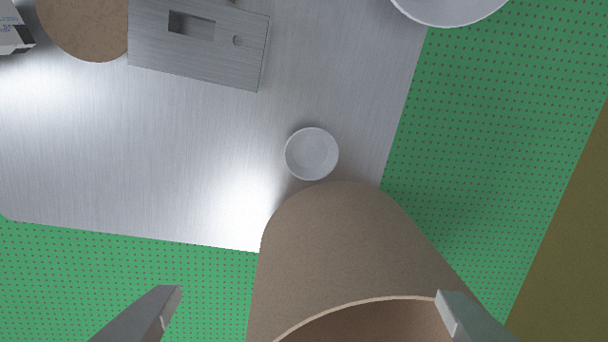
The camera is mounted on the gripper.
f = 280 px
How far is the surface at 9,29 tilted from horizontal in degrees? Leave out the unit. 58
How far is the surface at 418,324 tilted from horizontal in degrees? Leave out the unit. 90
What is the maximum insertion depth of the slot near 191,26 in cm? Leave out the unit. 2.5
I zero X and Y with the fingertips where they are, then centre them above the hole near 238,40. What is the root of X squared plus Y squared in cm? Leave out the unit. 11.5
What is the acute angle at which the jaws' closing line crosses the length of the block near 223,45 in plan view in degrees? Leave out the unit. 12
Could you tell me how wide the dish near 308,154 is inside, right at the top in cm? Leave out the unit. 5.7
